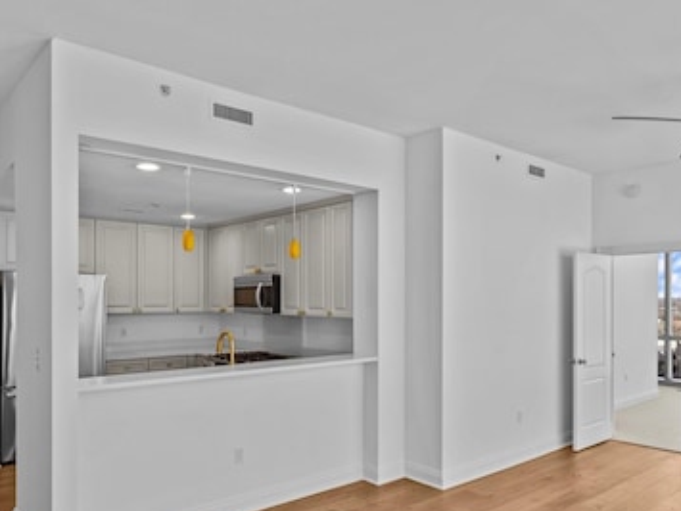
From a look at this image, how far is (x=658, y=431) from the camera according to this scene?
254 inches

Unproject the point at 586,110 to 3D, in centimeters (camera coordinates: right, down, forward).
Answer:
(178, -104, 428)

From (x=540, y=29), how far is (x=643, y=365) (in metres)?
7.00

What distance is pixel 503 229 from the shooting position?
208 inches

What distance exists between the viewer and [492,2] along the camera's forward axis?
2.81m

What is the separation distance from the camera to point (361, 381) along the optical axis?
4.83m

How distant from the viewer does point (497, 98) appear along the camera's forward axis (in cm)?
410

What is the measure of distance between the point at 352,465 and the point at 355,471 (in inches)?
2.6

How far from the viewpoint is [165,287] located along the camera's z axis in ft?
25.6

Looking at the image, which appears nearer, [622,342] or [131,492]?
[131,492]

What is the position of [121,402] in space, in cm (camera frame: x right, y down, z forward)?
(-133, 90, 349)

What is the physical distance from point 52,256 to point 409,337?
2845 millimetres

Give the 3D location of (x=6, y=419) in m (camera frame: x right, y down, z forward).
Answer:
(-3.01, 1.49, 5.19)

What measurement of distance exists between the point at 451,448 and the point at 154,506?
2350mm

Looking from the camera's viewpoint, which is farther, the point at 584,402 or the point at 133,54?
the point at 584,402

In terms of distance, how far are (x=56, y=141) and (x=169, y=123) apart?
67cm

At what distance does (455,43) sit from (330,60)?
72 cm

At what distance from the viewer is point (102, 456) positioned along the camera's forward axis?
3.39 m

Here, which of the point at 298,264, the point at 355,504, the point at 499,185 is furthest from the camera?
the point at 298,264

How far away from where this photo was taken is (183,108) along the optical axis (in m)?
3.69

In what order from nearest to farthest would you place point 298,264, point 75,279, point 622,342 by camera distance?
point 75,279, point 298,264, point 622,342

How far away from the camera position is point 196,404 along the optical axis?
385 centimetres
